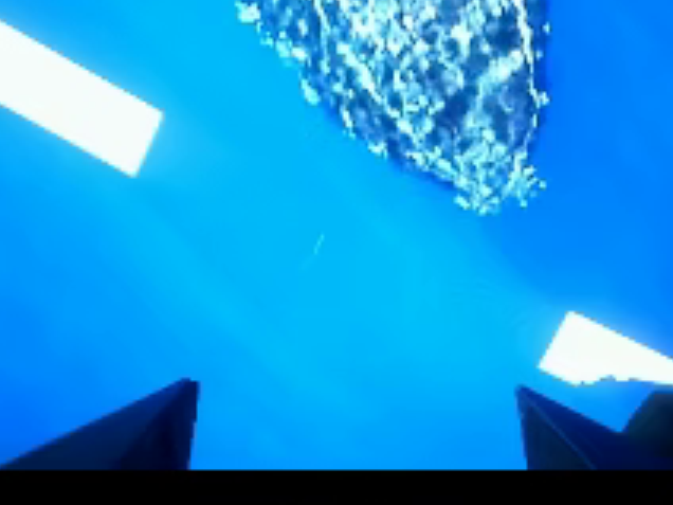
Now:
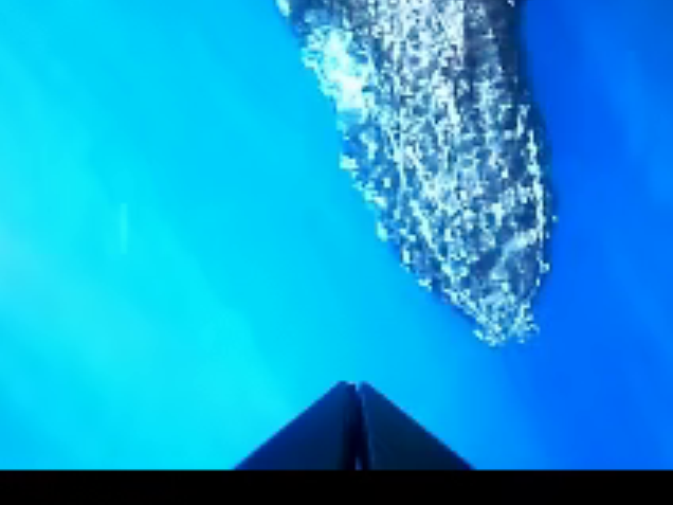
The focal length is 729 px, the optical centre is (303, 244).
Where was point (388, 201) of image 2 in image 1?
[312, 54]
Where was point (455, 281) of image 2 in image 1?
[418, 138]
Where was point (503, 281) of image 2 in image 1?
[484, 128]
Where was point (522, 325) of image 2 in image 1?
[520, 182]
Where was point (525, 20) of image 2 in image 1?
out of view
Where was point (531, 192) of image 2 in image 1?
[509, 2]
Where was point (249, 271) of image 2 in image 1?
[160, 167]
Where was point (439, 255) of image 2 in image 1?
[391, 110]
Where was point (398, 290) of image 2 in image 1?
[345, 161]
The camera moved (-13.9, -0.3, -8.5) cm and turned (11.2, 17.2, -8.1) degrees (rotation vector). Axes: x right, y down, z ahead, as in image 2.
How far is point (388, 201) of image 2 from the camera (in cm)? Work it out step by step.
Same point in image 1: (312, 54)
Lens distortion: small
With the camera's turn undone = (312, 54) rotated by (-11.2, -17.2, 8.1) degrees = (108, 184)
Parallax in x = 108 - 388 = -280 px
Pixels from centre = 108 - 303 = -195 px
Depth = (focal length * move right - pixels from centre * move ahead) / parallax = (729 * (-13.9) - (-195) * (-8.5)) / (-280) = (-10133.1 - 1657.5) / (-280) = -11790.6 / (-280) = 42.1 cm
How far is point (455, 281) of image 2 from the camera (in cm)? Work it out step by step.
Same point in image 1: (418, 138)
Lens distortion: small
With the camera's turn undone = (418, 138) rotated by (-11.2, -17.2, 8.1) degrees = (201, 284)
Parallax in x = 201 - 455 = -254 px
Pixels from centre = 201 - 303 = -102 px
Depth = (focal length * move right - pixels from centre * move ahead) / parallax = (729 * (-13.9) - (-102) * (-8.5)) / (-254) = (-10133.1 - 867) / (-254) = -11000.1 / (-254) = 43.3 cm
